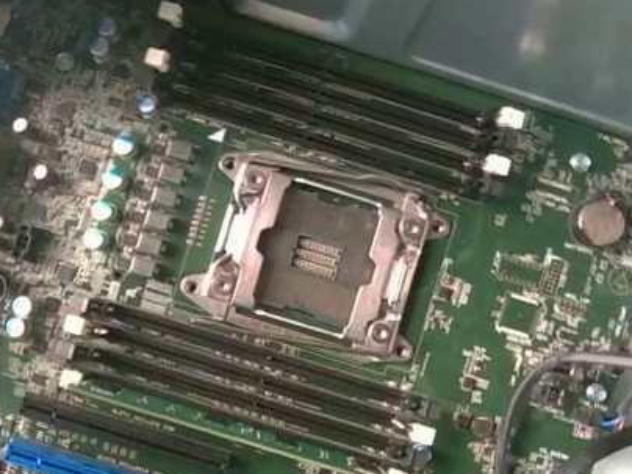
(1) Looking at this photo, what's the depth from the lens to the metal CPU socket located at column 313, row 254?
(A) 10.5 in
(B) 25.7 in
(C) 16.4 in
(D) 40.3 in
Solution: (A) 10.5 in
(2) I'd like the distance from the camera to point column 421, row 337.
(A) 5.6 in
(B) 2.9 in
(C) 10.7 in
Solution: (C) 10.7 in
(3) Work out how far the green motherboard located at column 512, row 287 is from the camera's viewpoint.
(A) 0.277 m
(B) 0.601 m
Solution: (A) 0.277 m
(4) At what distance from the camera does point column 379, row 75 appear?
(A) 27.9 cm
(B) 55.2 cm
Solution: (A) 27.9 cm
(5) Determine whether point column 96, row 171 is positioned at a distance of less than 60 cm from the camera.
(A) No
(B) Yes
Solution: (B) Yes
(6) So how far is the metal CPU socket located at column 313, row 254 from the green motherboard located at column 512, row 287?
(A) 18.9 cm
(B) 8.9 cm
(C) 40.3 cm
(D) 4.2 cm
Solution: (B) 8.9 cm
